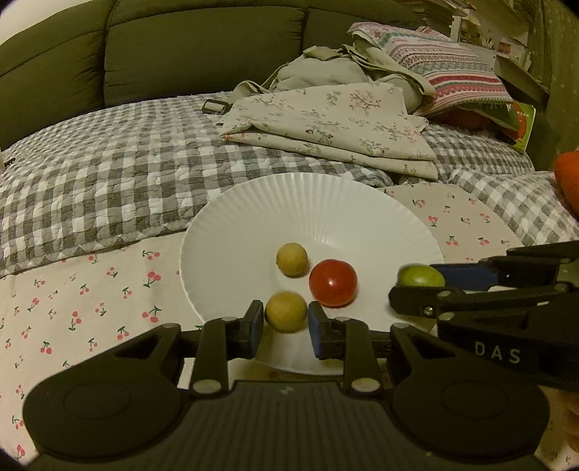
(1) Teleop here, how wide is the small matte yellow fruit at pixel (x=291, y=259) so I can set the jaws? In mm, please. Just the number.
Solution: 27
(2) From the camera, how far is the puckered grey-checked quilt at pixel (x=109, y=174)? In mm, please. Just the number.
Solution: 247
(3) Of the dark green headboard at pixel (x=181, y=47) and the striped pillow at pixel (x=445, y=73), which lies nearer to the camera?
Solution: striped pillow
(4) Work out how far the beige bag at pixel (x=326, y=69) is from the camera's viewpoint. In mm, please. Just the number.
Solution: 488
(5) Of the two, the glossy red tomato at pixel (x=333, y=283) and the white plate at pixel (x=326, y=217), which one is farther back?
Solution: white plate
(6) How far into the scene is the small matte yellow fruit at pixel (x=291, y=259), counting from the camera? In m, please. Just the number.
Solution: 0.218
